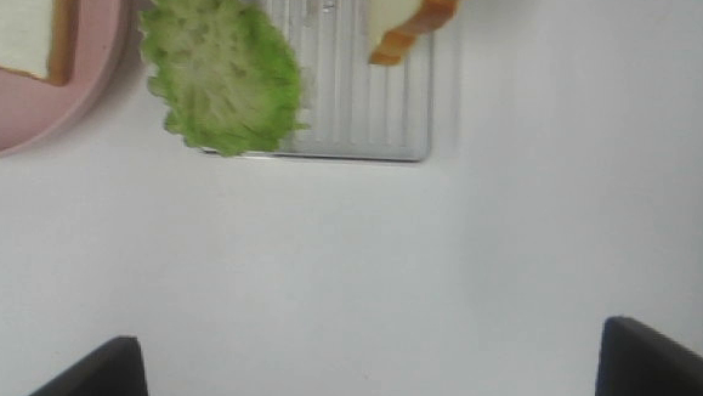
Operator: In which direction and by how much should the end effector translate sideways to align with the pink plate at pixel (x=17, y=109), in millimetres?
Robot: 211 to the left
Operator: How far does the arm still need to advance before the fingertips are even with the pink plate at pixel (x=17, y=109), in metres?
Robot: 0.286
